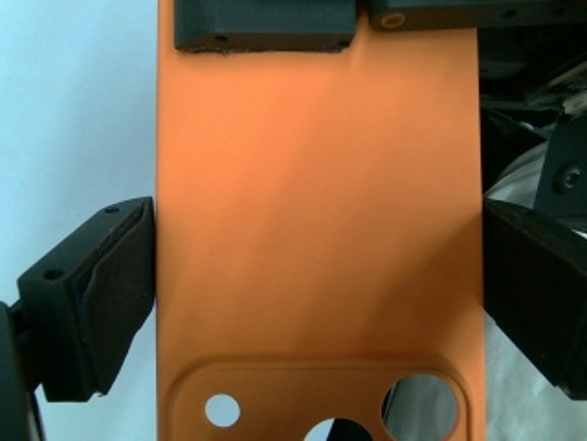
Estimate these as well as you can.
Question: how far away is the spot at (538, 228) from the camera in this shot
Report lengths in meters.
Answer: Looks like 0.074 m.

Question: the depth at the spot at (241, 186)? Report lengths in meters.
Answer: I'd say 0.089 m.

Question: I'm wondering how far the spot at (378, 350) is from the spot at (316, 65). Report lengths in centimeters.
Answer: approx 6.5 cm

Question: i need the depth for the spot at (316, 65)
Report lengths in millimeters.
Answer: The spot at (316, 65) sits about 90 mm away.

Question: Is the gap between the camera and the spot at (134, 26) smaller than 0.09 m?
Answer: no

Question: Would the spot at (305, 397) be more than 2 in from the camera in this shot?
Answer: yes

